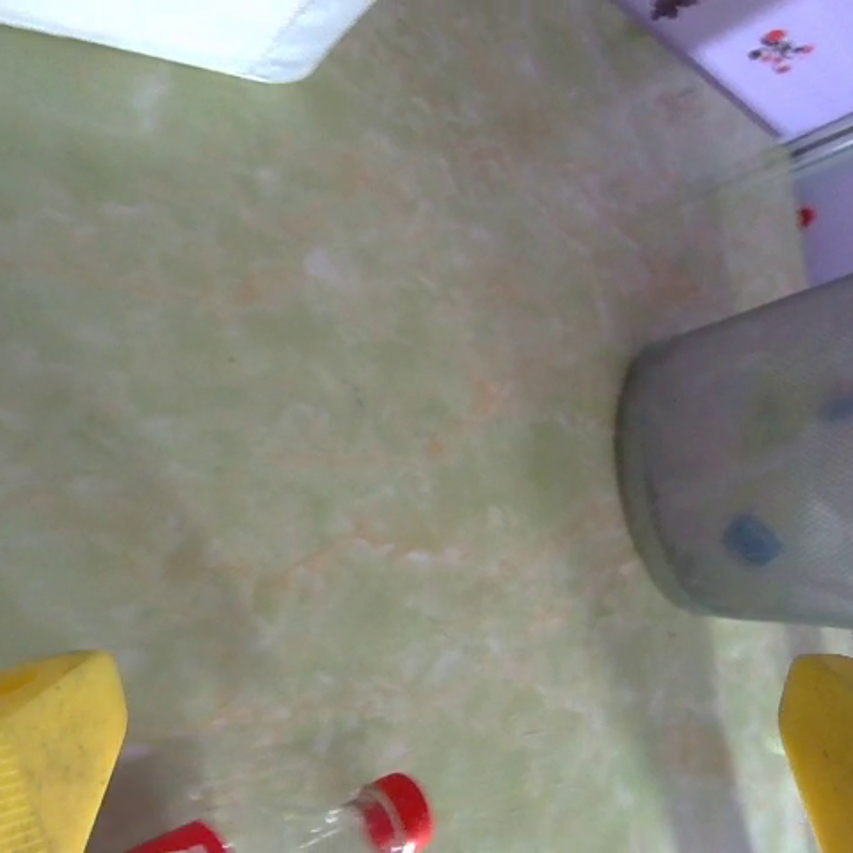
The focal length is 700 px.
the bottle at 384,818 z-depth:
268 millimeters
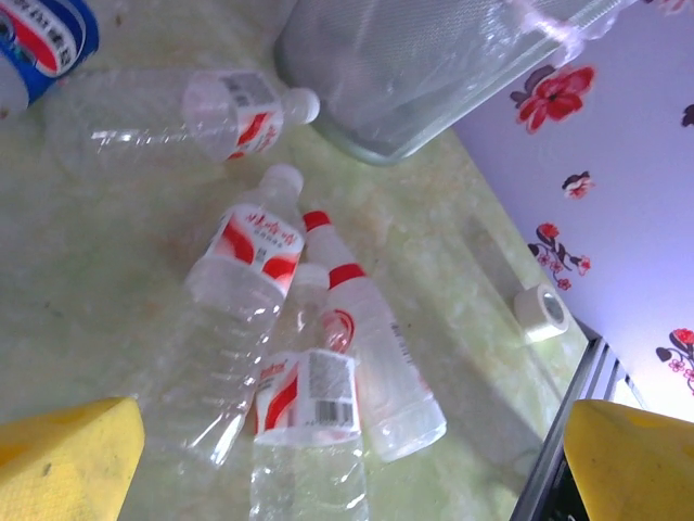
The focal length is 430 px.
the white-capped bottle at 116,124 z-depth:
277 millimeters
